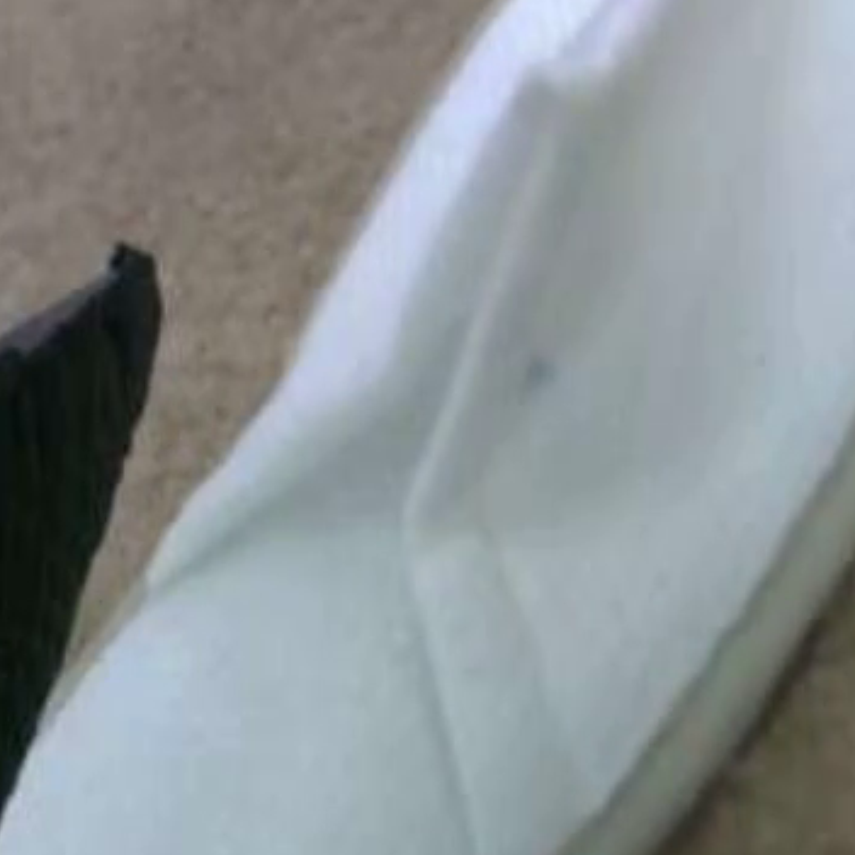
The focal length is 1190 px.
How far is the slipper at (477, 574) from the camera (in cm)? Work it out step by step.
Physical size ≈ 8.5 cm
Edge pixels: (245, 430), (738, 736)
Size in the image = sqrt((738 - 245)^2 + (736 - 430)^2) = 580 px
Depth = focal length * physical size / size in the image = 1190 * 8.5 / 580 = 17.4 cm
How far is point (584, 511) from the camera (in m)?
0.16
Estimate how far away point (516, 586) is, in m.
0.15
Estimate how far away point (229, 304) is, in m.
0.25
